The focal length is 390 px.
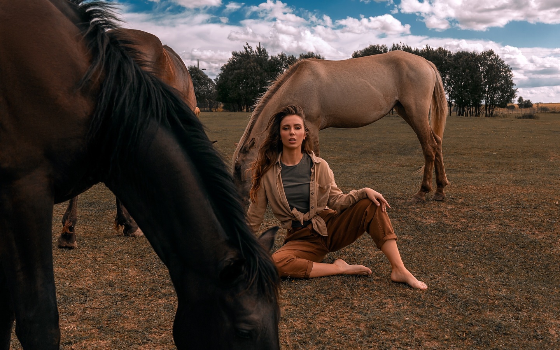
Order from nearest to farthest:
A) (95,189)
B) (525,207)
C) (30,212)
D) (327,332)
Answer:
(30,212) < (327,332) < (525,207) < (95,189)

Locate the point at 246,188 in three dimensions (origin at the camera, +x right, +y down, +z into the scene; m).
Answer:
(-0.46, 0.18, 5.22)

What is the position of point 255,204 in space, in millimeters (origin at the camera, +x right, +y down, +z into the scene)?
(-207, 246, 3229)

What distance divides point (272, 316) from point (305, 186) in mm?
1966

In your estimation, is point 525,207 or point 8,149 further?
point 525,207

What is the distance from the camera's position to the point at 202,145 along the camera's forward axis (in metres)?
1.42

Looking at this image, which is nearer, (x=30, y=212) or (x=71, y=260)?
(x=30, y=212)

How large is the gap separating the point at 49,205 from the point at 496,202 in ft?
19.0

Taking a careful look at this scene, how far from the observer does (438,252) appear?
148 inches

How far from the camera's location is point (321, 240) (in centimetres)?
329

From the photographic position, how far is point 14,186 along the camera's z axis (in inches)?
52.2

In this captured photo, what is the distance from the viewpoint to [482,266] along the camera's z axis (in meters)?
3.40

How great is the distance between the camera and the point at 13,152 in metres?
1.34

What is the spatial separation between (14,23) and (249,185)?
391 cm

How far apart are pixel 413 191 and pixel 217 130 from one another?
1247 cm

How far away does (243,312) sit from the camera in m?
1.25

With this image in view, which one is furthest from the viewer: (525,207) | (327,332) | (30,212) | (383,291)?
(525,207)

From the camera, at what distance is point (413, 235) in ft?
14.1

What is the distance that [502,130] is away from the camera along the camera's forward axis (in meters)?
16.7

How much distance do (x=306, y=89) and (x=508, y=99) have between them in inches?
1753

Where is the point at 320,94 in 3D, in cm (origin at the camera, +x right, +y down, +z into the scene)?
(59, -119, 569)

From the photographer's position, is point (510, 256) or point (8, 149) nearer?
point (8, 149)

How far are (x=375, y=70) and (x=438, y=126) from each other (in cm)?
151
